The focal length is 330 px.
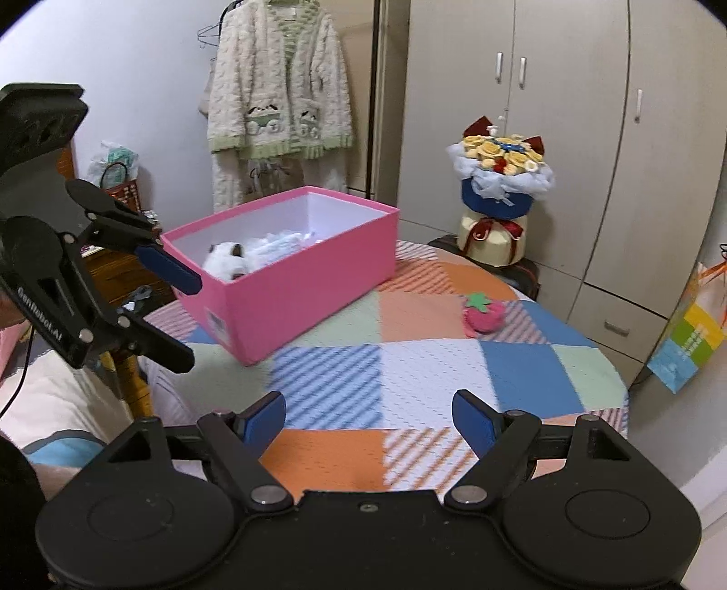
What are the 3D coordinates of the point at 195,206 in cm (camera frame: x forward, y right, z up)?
(154.6, -91.1, 60.6)

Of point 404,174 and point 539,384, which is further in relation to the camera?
point 404,174

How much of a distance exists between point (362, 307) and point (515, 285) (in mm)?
572

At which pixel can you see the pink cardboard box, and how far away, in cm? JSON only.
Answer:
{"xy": [296, 272], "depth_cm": 36.4}

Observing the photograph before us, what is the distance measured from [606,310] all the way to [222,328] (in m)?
1.103

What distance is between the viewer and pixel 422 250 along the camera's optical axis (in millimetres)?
661

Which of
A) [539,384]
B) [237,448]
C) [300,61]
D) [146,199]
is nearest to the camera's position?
[237,448]

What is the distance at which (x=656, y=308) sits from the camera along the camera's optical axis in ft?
2.609

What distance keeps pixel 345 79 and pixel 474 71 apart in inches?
20.19

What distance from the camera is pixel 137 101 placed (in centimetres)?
102.4

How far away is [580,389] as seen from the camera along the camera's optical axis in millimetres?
364

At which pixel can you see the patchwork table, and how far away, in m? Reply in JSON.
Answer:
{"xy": [432, 363], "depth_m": 0.387}

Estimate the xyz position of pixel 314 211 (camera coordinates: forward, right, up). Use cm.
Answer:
(59.6, -10.0, 20.3)

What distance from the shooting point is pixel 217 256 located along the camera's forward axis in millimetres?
438

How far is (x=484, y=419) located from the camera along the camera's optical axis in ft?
0.344

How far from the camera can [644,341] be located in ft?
2.843

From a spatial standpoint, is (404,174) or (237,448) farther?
(404,174)

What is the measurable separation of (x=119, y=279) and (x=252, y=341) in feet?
3.720

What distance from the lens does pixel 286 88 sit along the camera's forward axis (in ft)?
3.190
